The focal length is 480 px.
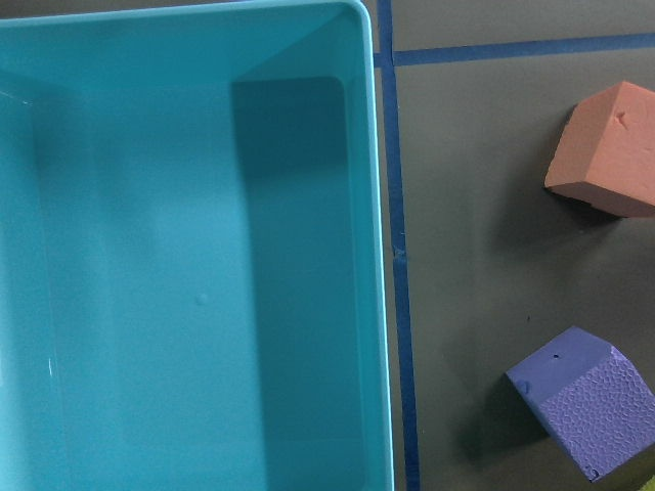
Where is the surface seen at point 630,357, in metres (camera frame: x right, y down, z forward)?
(0.215, 0.078, 0.336)

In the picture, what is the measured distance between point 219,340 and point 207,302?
0.094 feet

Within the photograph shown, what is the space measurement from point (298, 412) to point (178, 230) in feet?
0.510

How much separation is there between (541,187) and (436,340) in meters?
0.128

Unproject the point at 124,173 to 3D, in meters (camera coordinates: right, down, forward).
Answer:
(-0.141, -0.052, 0.330)

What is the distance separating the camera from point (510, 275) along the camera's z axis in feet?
1.092

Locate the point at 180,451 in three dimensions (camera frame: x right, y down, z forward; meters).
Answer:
(-0.107, 0.148, 0.347)

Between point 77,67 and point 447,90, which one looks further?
point 447,90

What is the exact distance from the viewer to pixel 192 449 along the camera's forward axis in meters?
0.346

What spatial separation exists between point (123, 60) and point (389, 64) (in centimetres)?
16.8

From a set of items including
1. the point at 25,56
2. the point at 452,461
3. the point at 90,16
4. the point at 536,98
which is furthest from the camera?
the point at 452,461

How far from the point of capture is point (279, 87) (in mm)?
324

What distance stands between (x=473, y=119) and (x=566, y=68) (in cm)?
7.1

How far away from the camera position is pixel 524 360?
0.337 metres

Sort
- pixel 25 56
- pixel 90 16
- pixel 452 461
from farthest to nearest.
pixel 452 461 → pixel 25 56 → pixel 90 16

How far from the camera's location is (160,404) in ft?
1.128

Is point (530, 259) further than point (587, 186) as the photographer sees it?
Yes

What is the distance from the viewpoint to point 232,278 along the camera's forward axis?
0.335m

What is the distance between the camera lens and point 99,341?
34.1 cm

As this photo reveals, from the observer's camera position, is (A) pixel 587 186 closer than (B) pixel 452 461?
Yes

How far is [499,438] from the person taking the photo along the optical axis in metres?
0.343

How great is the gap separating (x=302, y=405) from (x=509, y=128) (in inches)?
9.52

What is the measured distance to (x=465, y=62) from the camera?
1.056ft
